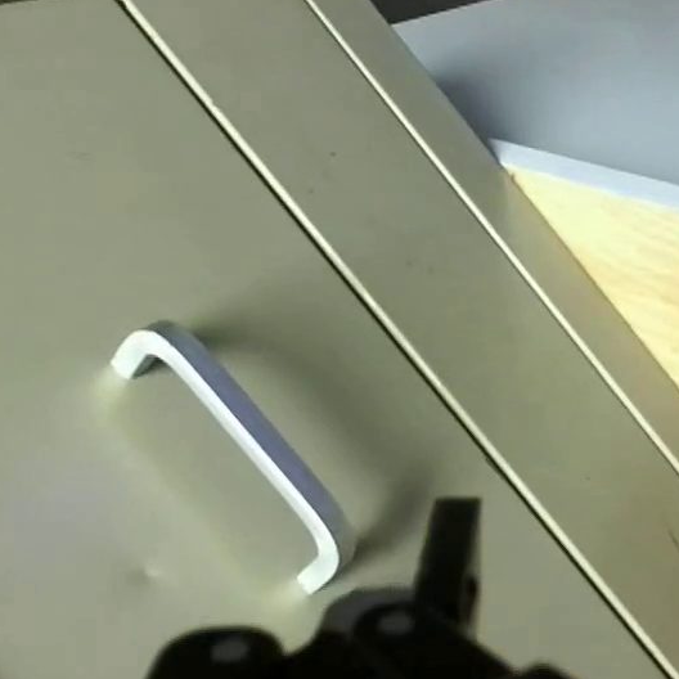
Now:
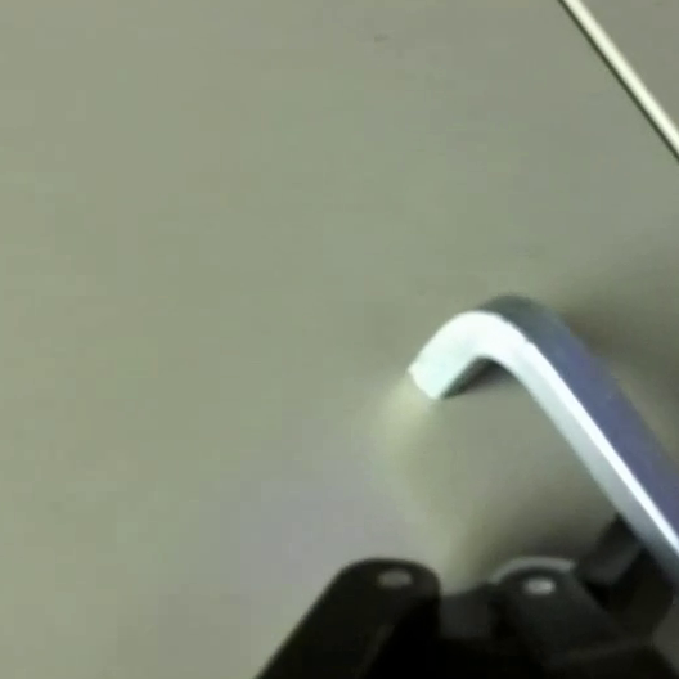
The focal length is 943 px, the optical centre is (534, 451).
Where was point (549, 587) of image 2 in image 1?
on the gripper
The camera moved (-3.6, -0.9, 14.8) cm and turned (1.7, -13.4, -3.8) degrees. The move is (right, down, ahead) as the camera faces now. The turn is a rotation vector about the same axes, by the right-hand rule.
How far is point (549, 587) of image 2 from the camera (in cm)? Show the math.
Same point in image 1: it moves with the camera, so can't triangulate
Depth ≈ 12.2 cm
